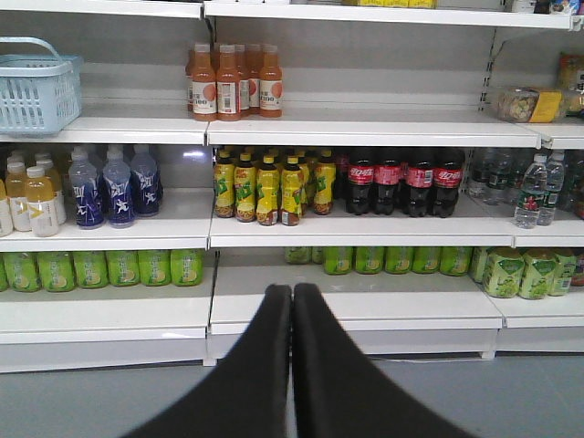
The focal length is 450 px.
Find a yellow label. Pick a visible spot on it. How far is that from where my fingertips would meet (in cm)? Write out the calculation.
Where the fingertips would meet: pixel (290, 317), depth ~ 12.0 cm
Yellow label: pixel (548, 102), depth ~ 132.9 cm
Ahead = object depth - fingertip depth = 132.9 - 12.0 = 120.9 cm
Right of the fingertips ~ 75.7 cm
Down from the fingertips ~ -33.0 cm
Distance = sqrt(ahead**2 + right**2 + down**2) = sqrt(120.9**2 + 75.7**2 + (-33.0)**2) = 146.4 cm
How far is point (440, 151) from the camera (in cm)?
124.8
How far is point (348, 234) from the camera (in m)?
1.17
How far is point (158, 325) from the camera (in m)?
1.21
